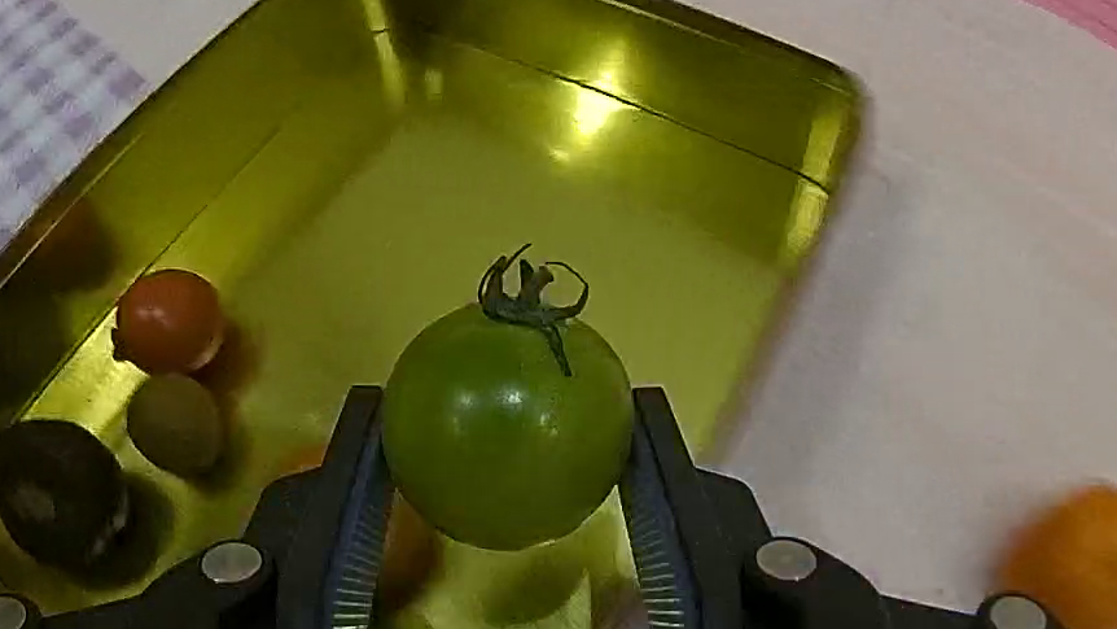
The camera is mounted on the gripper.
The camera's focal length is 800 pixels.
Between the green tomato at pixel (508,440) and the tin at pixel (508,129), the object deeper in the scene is the tin.
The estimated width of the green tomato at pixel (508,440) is 3.6 cm.
